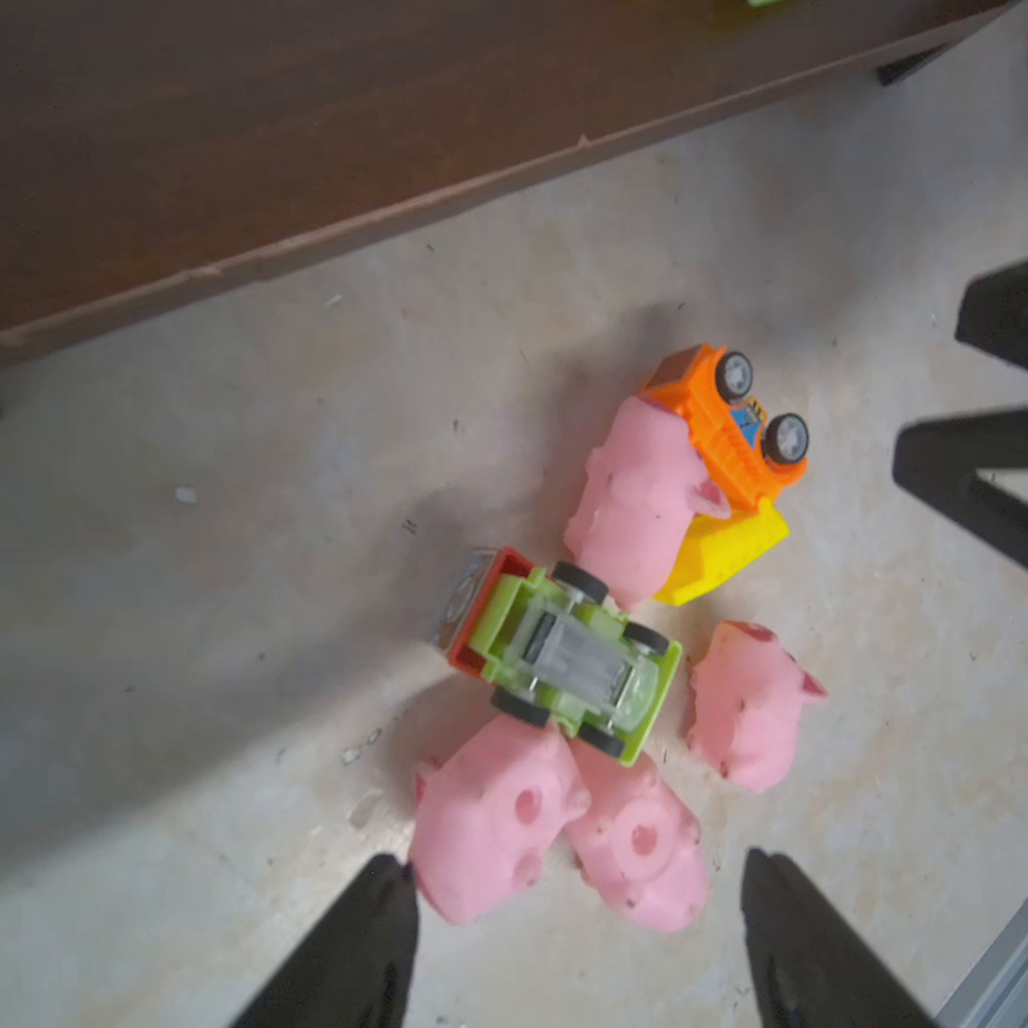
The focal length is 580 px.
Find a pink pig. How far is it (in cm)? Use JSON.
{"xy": [751, 687], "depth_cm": 15.6}
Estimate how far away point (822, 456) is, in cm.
20.1
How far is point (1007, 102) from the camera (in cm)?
23.9
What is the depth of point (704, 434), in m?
0.139
